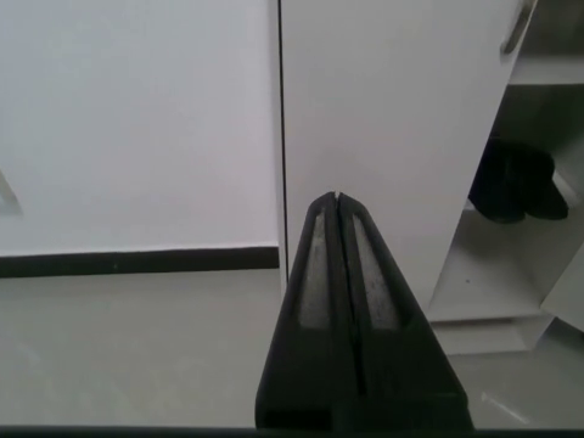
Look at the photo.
Tell me the distance from the viewpoint to point column 234, row 18. Use millimetres. A rough figure will do. Tell me briefly.
The depth is 639 millimetres.
Which is further into the scene, point column 282, row 66 or point column 9, row 56? Tell me briefly.
Point column 9, row 56.
Could you tell me how far apart point column 234, row 18 and point column 9, row 56 really are? Use millimetres. A rough figure will do. Tell me briefly.
About 376 millimetres apart.
300 millimetres — is point column 168, row 32 closer than that to the camera?
No
how far away is point column 197, row 146 from the camera in this shot
Use millimetres. A rough figure will do. Tell me briefly.
Looks like 789 millimetres.
Work out how far point column 7, row 84 is from the camera's viewpoint. Use millimetres. A rough figure will do. Tell me briefly.
About 695 millimetres from the camera.
What's the z-distance of point column 242, row 27 from the camera? Use millimetres. A rough figure will do. Tell me briefly.
About 647 millimetres from the camera.
